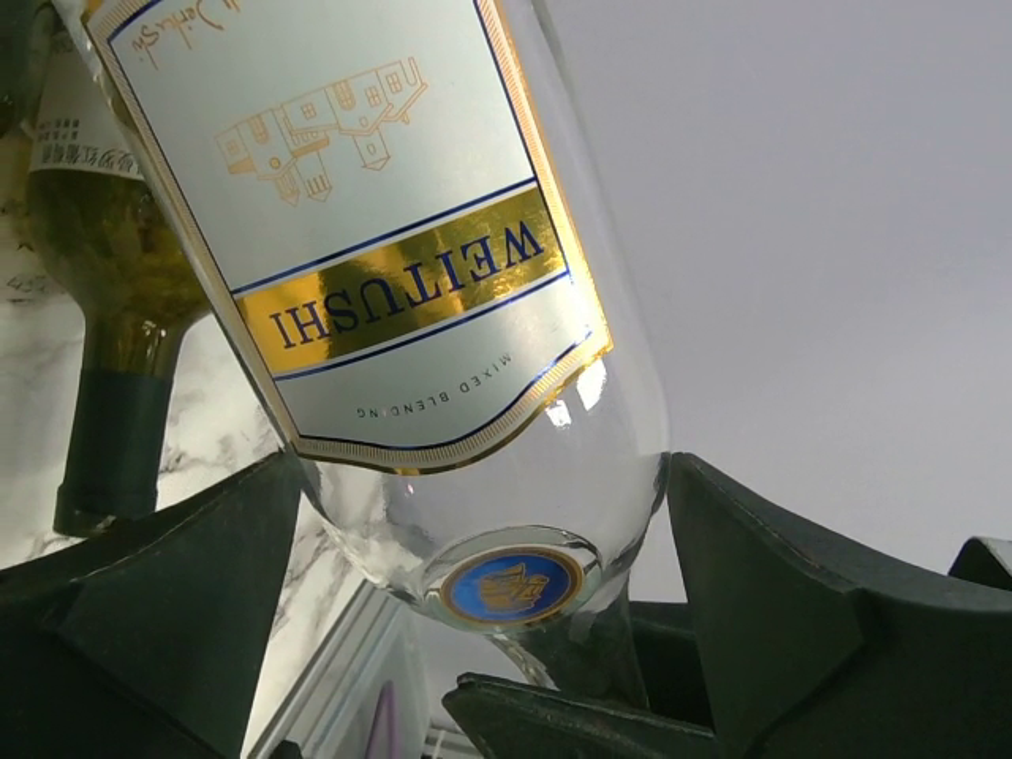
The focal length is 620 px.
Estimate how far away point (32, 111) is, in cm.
19.3
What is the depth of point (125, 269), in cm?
19.9
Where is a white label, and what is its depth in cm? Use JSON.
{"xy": [350, 158], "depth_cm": 9.7}
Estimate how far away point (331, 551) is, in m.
0.458
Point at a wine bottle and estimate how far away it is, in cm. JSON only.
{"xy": [106, 244], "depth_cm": 19.3}
